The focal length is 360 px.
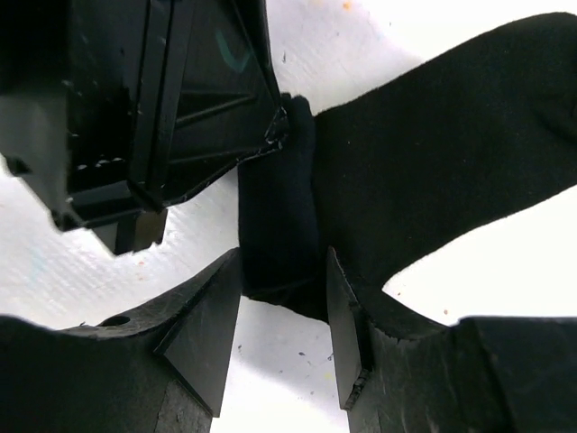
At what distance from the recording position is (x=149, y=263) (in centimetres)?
16.8

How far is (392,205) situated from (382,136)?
34 millimetres

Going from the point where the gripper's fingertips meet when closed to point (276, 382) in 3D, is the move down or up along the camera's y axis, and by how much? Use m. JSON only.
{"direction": "down", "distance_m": 0.066}

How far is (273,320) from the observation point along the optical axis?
17.6 centimetres

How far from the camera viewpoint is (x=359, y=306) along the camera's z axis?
0.087 m

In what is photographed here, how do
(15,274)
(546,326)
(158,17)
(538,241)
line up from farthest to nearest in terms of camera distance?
(538,241) → (15,274) → (158,17) → (546,326)

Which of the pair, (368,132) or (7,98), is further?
(368,132)

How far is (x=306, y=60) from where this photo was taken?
0.549ft

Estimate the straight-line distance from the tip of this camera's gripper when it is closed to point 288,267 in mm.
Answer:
17

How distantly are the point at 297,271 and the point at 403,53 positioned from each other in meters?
0.117

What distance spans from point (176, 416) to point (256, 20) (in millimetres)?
99

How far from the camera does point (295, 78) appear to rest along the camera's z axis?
0.167 meters

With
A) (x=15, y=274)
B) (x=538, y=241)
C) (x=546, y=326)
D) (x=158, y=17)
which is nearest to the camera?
(x=546, y=326)

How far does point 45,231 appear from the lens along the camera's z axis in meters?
0.161

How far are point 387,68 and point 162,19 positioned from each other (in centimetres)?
13.4

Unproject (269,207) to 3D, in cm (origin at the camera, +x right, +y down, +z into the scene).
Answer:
(-1.2, -0.3, 16.0)

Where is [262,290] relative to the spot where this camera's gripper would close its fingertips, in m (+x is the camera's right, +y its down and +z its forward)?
(-0.010, 0.017, 0.016)

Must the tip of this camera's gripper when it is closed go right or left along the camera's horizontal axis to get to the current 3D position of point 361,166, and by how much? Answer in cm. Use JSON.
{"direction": "right", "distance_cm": 3.7}

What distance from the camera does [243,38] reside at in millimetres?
100

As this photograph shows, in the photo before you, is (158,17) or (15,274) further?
(15,274)

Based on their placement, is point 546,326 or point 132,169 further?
point 132,169

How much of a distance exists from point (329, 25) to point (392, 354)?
0.162 m

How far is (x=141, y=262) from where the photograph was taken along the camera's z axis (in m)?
0.167

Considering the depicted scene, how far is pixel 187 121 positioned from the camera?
95mm

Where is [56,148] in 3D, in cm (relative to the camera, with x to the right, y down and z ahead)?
(-4.3, -1.2, 6.2)

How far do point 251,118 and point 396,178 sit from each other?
0.084m

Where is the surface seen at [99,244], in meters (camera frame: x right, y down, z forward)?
(-0.092, 0.014, 0.165)
